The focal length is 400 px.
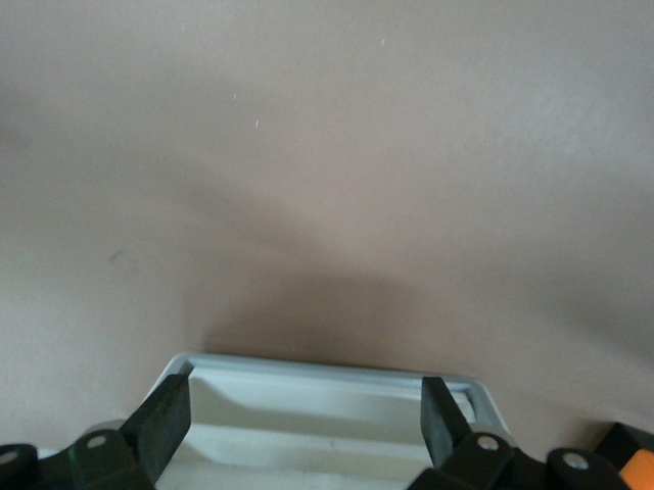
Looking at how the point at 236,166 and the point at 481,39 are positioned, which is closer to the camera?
the point at 481,39

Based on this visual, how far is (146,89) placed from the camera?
11.88 inches

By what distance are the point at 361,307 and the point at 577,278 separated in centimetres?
18.1

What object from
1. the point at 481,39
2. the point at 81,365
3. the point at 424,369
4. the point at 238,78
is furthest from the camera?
the point at 81,365

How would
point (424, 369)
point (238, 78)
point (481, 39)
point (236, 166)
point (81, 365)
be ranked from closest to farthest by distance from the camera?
1. point (481, 39)
2. point (238, 78)
3. point (236, 166)
4. point (424, 369)
5. point (81, 365)

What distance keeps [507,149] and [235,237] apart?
227 mm

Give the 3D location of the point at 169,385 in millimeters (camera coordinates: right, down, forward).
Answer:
(-56, 48, 138)

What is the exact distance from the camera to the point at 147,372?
0.390 meters

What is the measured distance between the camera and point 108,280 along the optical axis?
1.180 feet

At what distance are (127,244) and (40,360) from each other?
0.170 m

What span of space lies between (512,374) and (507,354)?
0.071 ft

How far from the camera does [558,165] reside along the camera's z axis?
297 millimetres

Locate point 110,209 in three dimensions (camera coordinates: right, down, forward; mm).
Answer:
(-188, -34, 337)

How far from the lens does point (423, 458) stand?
0.936 ft

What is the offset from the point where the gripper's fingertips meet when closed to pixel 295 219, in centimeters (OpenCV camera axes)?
(-1.8, -8.6, 16.3)

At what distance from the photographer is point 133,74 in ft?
0.980

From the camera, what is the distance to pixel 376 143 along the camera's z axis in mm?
302

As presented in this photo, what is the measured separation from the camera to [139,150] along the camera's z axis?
1.043 ft

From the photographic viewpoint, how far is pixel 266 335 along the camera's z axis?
0.366 meters

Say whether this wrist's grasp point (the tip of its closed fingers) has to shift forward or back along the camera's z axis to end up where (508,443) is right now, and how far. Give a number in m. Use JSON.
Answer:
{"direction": "back", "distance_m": 0.060}

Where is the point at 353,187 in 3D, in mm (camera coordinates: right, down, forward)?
(18, -49, 314)

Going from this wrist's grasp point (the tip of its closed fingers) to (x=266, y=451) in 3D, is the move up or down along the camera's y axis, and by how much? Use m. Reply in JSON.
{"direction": "down", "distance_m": 0.087}

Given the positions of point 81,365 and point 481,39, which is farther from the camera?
point 81,365

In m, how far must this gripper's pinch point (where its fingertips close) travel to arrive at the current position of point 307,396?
0.203

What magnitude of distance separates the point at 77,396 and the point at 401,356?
1.100ft

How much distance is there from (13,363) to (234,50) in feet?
1.249

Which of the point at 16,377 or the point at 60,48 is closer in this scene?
the point at 60,48
